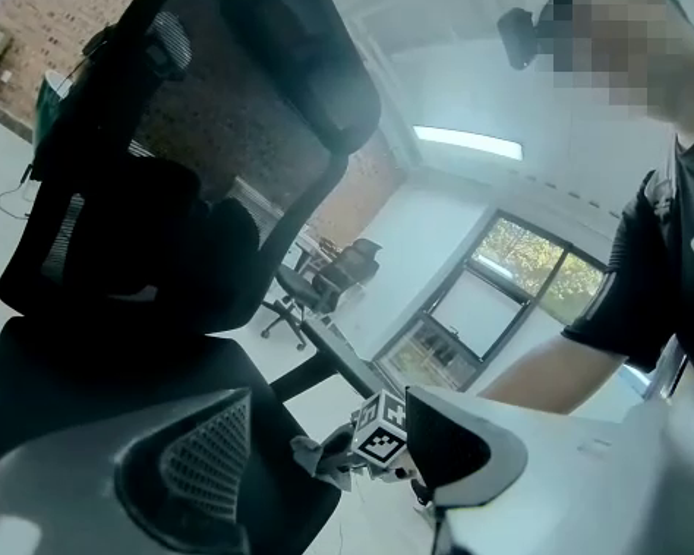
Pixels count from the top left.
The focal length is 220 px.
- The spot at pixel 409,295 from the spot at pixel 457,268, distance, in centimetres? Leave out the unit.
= 70.3
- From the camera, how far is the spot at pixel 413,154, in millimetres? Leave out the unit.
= 2937
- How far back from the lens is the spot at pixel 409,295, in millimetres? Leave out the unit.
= 2500
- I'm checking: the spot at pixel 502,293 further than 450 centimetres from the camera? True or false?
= false
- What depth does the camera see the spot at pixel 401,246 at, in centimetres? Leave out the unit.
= 280.4
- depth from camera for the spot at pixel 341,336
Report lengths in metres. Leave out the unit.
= 2.781
